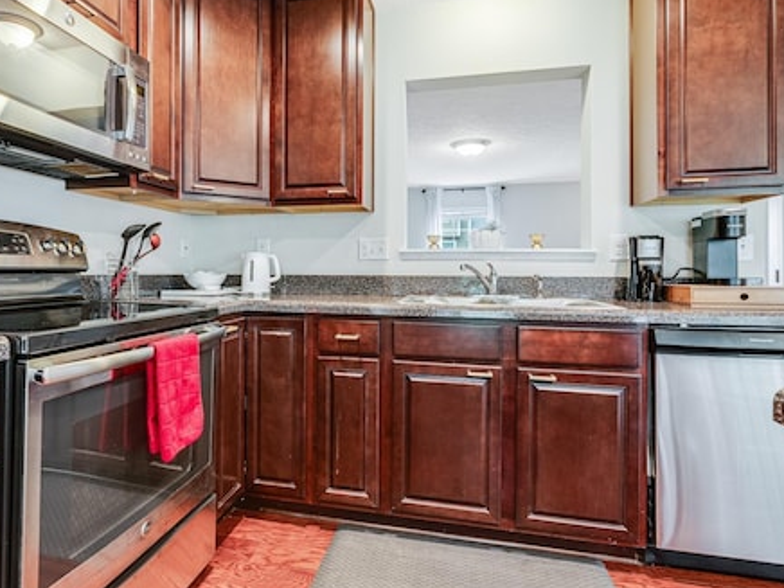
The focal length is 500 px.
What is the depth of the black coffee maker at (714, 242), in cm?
205.3
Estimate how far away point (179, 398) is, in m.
1.367
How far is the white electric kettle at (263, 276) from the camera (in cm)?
238.1
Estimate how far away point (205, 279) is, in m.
2.445
